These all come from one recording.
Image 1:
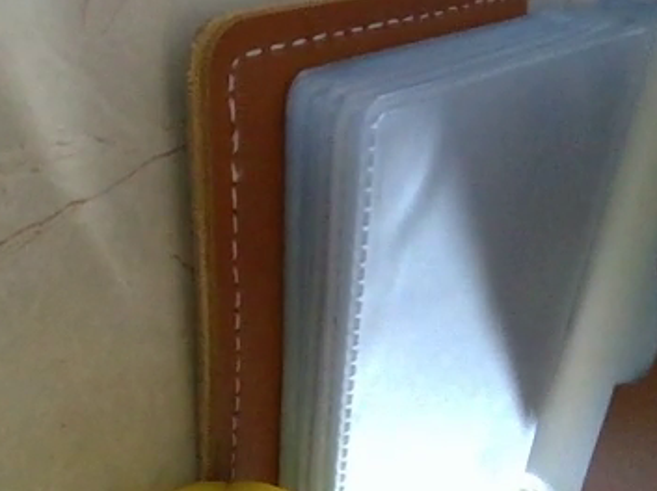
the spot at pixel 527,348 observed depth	12.7 centimeters.
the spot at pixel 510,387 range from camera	13.0 centimeters.
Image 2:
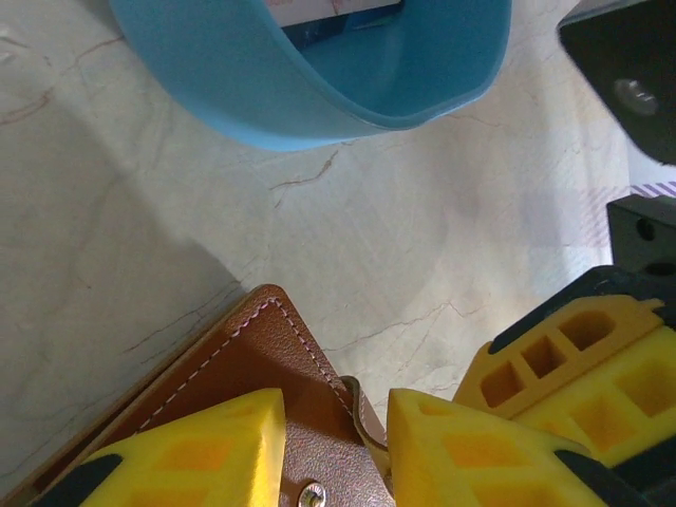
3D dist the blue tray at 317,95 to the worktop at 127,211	4.9 centimeters.
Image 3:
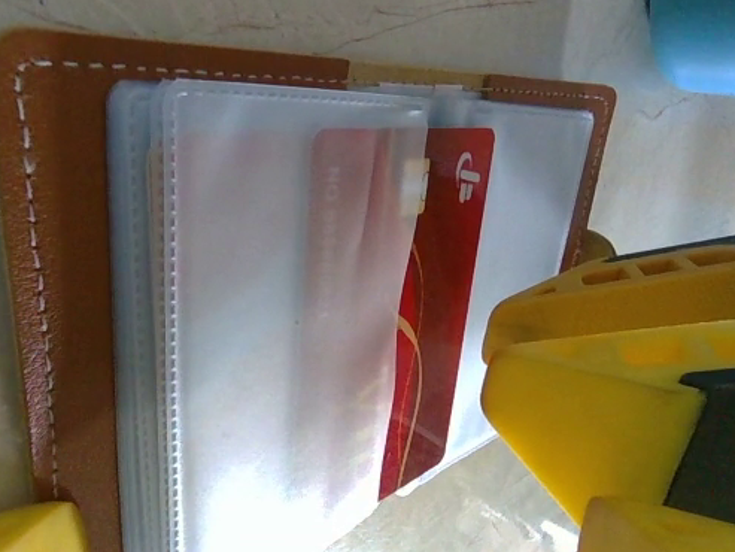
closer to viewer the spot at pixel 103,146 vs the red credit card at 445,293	The spot at pixel 103,146.
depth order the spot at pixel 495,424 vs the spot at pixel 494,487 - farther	The spot at pixel 494,487.
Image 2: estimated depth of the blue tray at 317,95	6.5 centimeters.
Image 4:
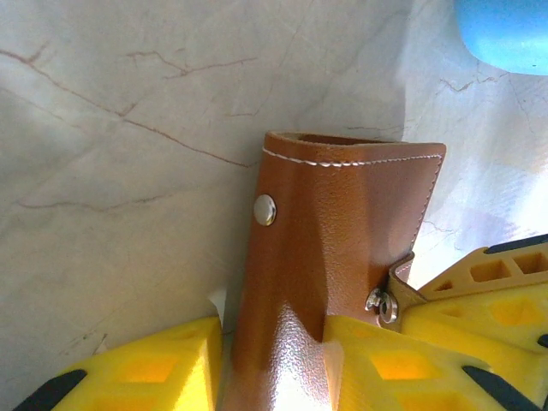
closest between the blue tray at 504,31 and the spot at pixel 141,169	The spot at pixel 141,169.
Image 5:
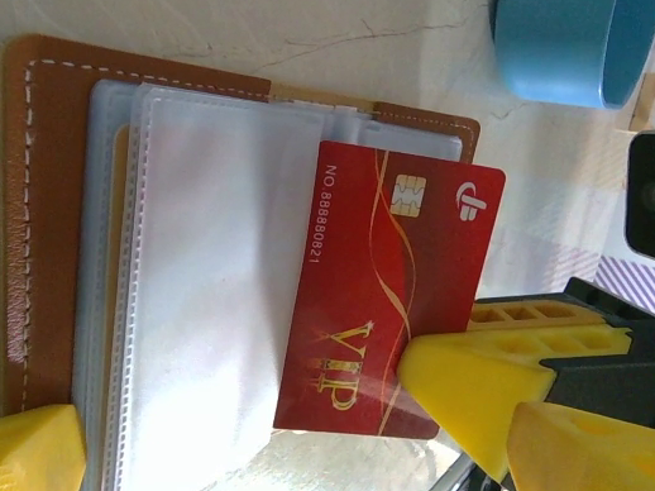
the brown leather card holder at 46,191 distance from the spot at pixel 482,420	11.8 centimeters.
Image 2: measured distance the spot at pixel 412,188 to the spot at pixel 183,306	10.0 centimeters.
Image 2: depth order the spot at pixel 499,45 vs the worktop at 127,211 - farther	The spot at pixel 499,45.
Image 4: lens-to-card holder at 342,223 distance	8.1 centimeters.
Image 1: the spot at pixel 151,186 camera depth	7.2 centimeters.
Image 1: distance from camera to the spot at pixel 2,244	6.0 centimeters.
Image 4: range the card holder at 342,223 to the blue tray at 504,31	7.9 centimeters.
